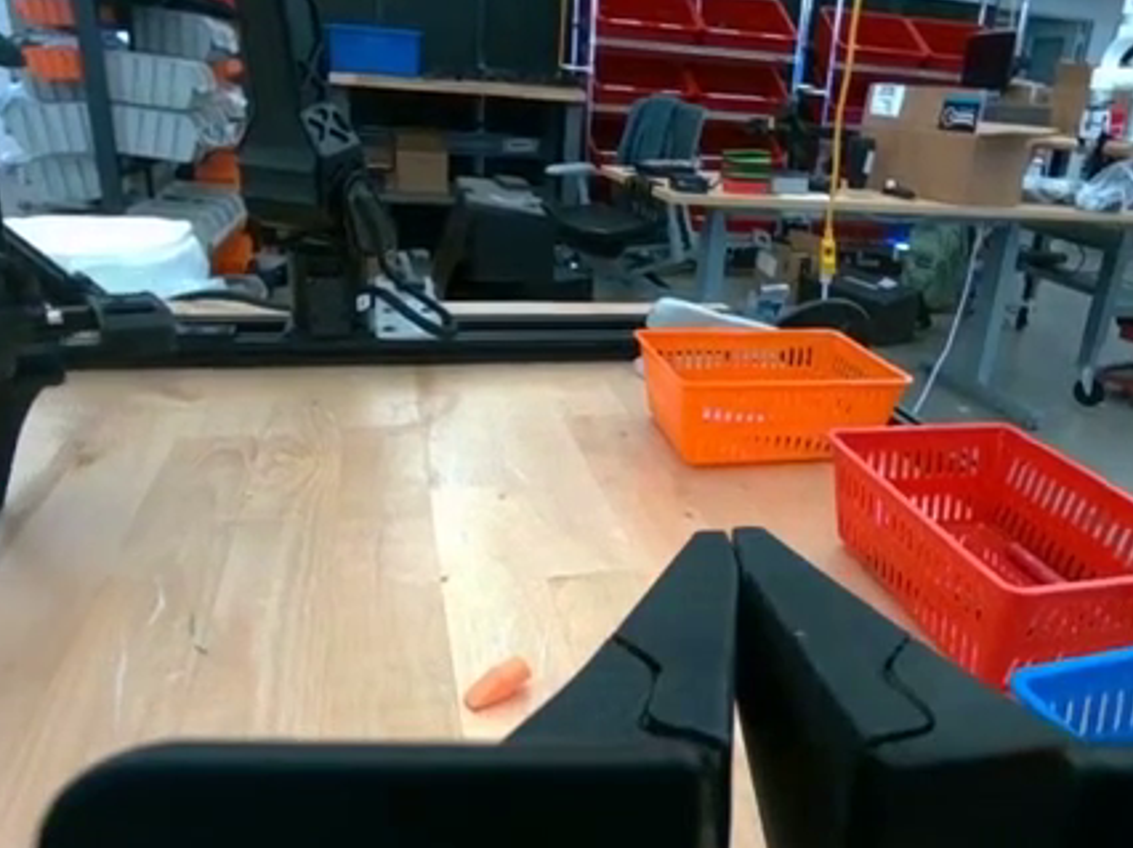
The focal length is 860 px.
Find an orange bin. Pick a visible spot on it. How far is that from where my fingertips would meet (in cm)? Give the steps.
Where the fingertips would meet: at (726, 564), depth ≈ 10.9 cm
Orange bin: at (759, 389), depth ≈ 50.2 cm
Forward = object depth − fingertip depth = 50.2 − 10.9 = 39.3 cm
Right of the fingertips ≈ 5.7 cm
Down from the fingertips ≈ -3.5 cm
Straight-line distance = √(forward² + right² + down²) = √(39.3² + 5.7² + (-3.5)²) = 39.9 cm
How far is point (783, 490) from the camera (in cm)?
50.0
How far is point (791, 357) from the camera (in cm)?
61.8
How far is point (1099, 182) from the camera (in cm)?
294.9
